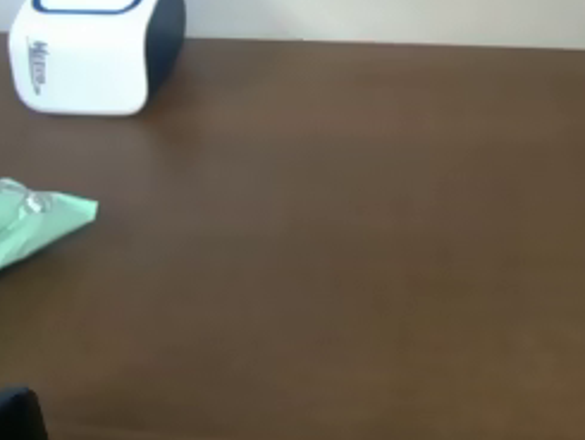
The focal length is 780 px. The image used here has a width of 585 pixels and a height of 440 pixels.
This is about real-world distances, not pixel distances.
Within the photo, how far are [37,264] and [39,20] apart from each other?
0.625 ft

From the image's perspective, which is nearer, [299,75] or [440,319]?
[440,319]

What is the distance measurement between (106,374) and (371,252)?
136 millimetres

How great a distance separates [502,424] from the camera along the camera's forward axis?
0.305m

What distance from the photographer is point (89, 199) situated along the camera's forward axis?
0.463 m

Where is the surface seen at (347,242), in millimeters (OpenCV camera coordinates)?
(30, 11, 408)

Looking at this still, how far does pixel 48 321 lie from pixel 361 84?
0.279 metres

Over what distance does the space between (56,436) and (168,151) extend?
0.215 m

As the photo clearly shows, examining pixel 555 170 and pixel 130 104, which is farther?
pixel 130 104

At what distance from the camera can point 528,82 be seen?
0.548 m

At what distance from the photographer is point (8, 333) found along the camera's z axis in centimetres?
37.6

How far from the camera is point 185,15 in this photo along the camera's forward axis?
0.648 m

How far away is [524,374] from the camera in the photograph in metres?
0.324

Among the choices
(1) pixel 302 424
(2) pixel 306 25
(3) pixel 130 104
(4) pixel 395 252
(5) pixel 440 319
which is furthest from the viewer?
(2) pixel 306 25

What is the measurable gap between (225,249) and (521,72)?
0.924 ft

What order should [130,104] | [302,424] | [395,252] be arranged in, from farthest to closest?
[130,104] → [395,252] → [302,424]

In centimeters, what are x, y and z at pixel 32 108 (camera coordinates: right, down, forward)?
(-17.3, -7.7, 55.6)

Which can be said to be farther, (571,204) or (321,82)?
(321,82)

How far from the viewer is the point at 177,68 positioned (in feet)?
1.980

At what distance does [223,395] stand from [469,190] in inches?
7.40

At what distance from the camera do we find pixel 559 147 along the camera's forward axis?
0.471 meters

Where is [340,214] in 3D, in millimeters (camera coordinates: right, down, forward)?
(27, -4, 431)

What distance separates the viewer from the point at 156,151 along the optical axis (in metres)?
0.500
